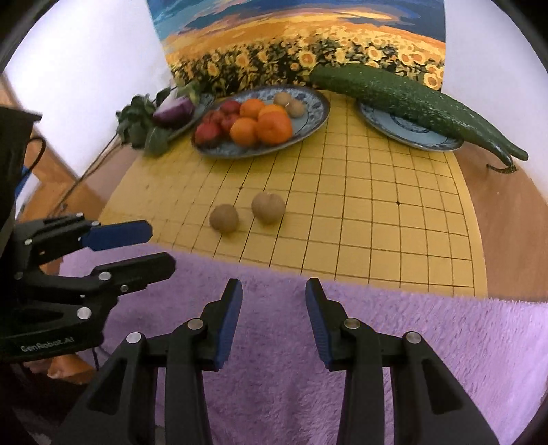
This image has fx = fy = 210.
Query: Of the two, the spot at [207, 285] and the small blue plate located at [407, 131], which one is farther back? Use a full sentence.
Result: Ranking the spot at [207, 285] and the small blue plate located at [407, 131] by depth, the farther comes out as the small blue plate located at [407, 131].
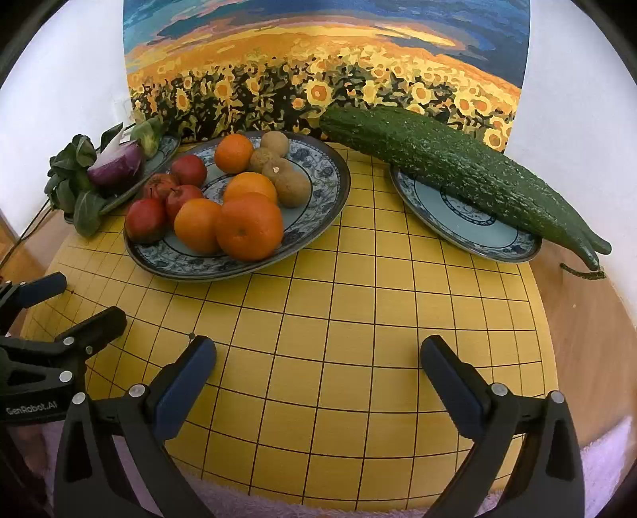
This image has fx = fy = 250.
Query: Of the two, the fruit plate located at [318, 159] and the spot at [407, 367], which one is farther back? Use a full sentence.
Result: Ranking the fruit plate located at [318, 159] and the spot at [407, 367] by depth, the farther comes out as the fruit plate located at [318, 159].
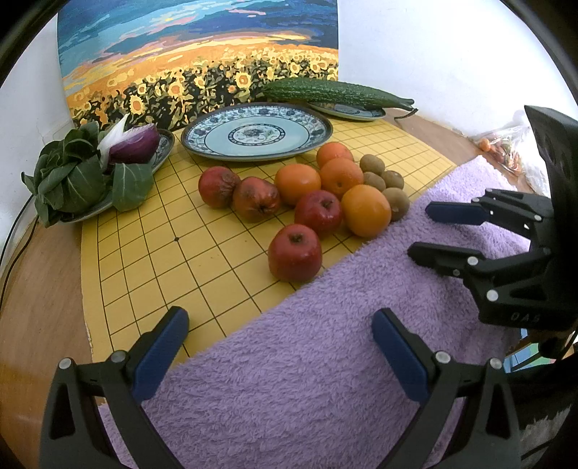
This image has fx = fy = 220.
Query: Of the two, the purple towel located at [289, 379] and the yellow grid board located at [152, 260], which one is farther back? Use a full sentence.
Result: Ranking the purple towel located at [289, 379] and the yellow grid board located at [152, 260] by depth, the farther comes out as the yellow grid board.
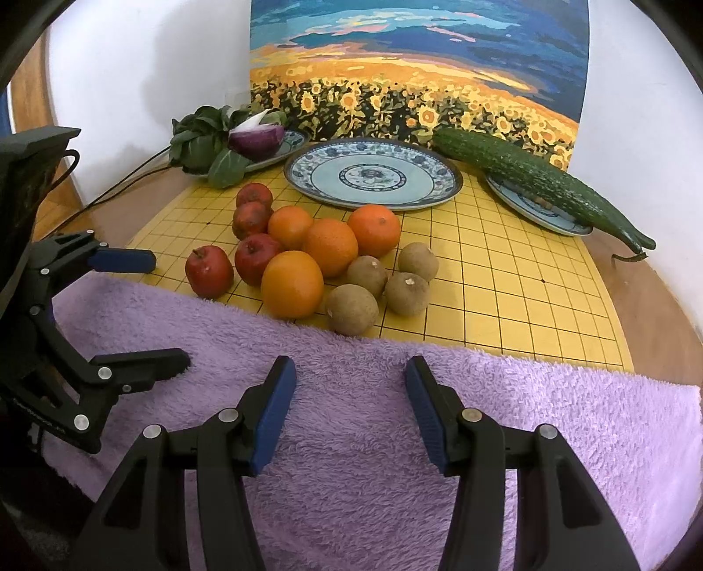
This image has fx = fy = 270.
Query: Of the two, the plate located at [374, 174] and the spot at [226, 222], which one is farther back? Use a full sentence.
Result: Ranking the plate located at [374, 174] and the spot at [226, 222] by depth, the farther comes out as the plate located at [374, 174].
